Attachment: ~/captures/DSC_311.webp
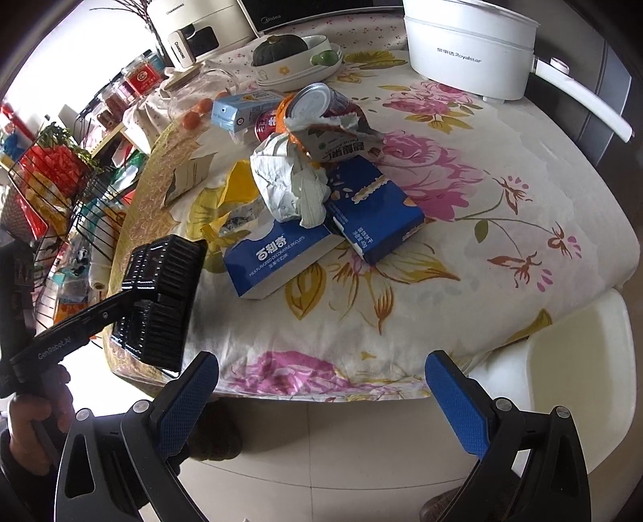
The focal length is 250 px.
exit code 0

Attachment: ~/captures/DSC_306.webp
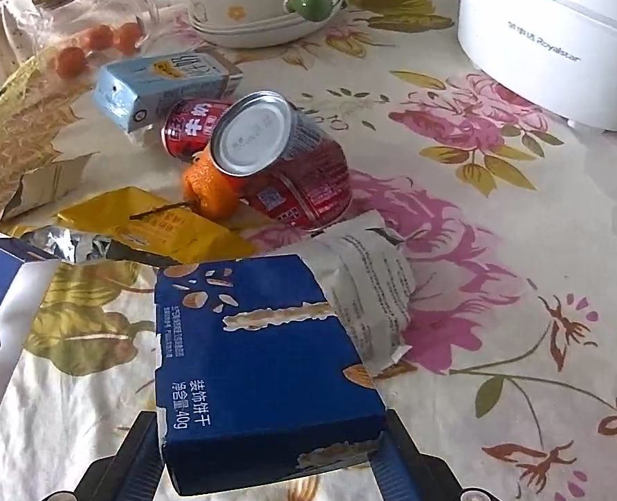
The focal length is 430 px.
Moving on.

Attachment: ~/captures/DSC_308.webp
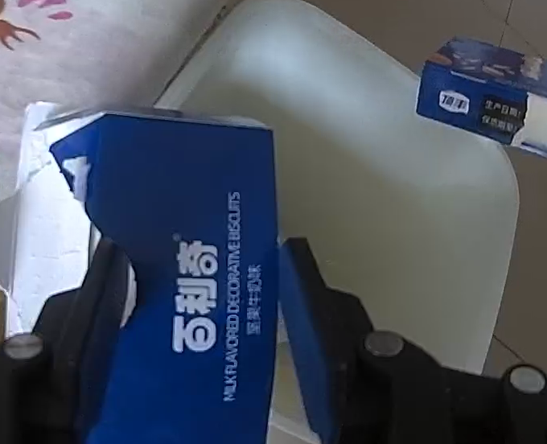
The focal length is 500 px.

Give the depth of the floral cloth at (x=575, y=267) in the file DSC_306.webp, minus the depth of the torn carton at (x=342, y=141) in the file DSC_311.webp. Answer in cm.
5.7 cm
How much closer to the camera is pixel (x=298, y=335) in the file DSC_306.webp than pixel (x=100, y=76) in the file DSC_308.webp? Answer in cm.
4.6 cm
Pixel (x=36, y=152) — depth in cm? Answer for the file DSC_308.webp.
11.8 cm
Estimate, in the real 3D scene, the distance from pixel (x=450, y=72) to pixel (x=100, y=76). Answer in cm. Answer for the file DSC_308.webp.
13.3 cm
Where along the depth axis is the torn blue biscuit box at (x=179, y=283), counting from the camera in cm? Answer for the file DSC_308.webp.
11.4 cm
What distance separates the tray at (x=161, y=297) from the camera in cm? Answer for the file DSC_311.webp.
15.7 cm
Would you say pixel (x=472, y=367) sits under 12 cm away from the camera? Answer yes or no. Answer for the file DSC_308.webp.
No
